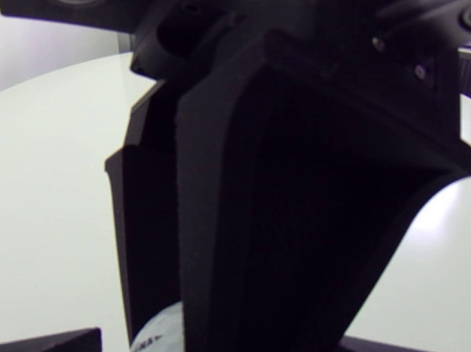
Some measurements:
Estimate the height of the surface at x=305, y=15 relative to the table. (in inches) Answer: Relative to the table, the height of the surface at x=305, y=15 is 7.9 inches.
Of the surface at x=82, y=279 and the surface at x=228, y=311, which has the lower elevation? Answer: The one that's lower is the surface at x=82, y=279.
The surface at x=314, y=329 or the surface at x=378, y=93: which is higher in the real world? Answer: Of the surface at x=314, y=329 and the surface at x=378, y=93, the surface at x=378, y=93 is higher.
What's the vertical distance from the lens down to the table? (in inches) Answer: The lens's height over the table is 8.3 inches.
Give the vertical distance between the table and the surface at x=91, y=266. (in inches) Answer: Relative to the table, the height of the surface at x=91, y=266 is 0.0 inches.
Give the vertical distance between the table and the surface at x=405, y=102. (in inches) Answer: Measured up from the table, the surface at x=405, y=102 is at 7.5 inches.
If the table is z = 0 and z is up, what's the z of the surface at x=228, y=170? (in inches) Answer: The surface at x=228, y=170 is 7.1 inches above the table.
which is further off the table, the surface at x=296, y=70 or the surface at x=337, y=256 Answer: The one that's higher is the surface at x=296, y=70.
